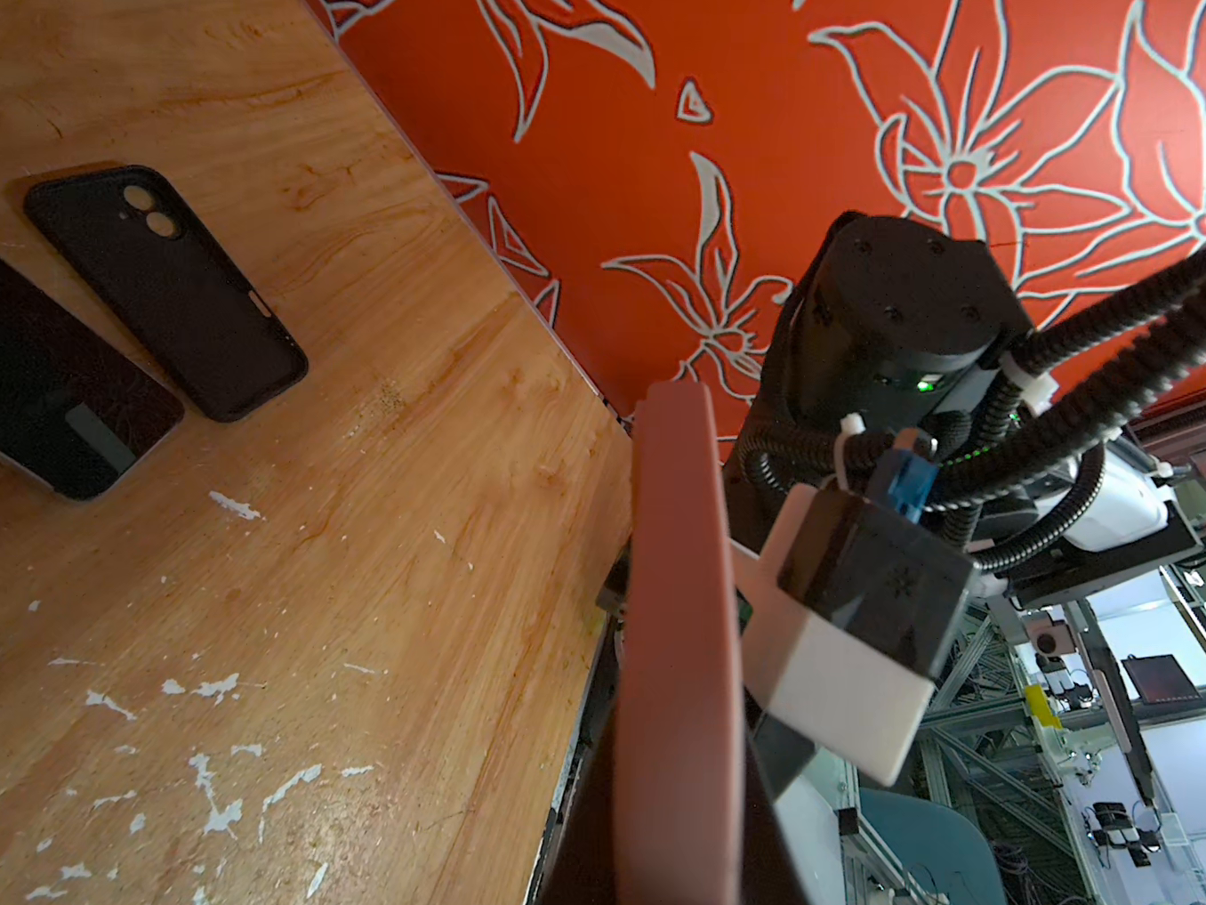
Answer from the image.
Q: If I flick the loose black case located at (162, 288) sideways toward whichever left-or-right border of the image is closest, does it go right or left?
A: left
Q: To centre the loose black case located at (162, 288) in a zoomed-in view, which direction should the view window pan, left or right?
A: left
